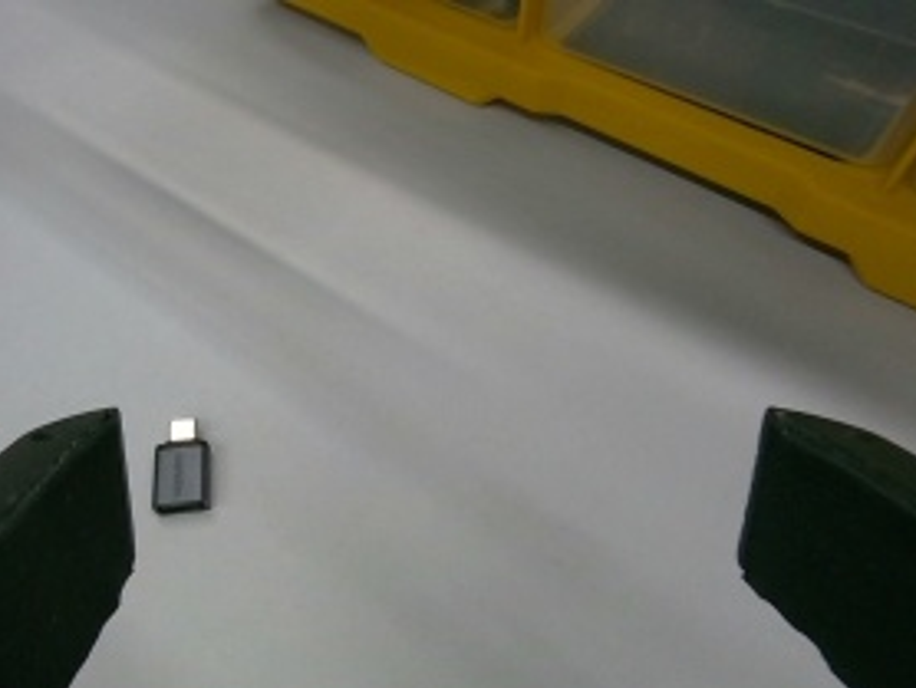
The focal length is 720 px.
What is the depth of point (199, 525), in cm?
18.4
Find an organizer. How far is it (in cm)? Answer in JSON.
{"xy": [868, 113], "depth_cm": 19.2}
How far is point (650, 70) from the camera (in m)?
0.22
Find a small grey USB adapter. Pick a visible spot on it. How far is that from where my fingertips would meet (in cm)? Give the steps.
Where the fingertips would meet: pixel (427, 436), depth ≈ 11.2 cm
Small grey USB adapter: pixel (186, 452), depth ≈ 18.9 cm
Forward = object depth - fingertip depth = 18.9 - 11.2 = 7.7 cm
Right of the fingertips ≈ -5.8 cm
Down from the fingertips ≈ 0.9 cm
Straight-line distance = sqrt(forward^2 + right^2 + down^2) = sqrt(7.7^2 + (-5.8)^2 + 0.9^2) = 9.7 cm
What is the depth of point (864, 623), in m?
0.08
